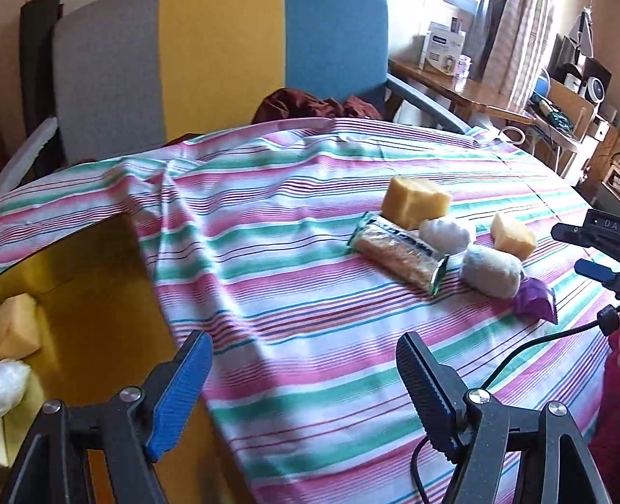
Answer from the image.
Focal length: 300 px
- Tell me the distance between the snack bar near (397, 253) and point (166, 441). [cm]
- ~26.6 cm
- Seen from the camera, which is farther off, point (325, 180) or point (369, 299)?
- point (325, 180)
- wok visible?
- nope
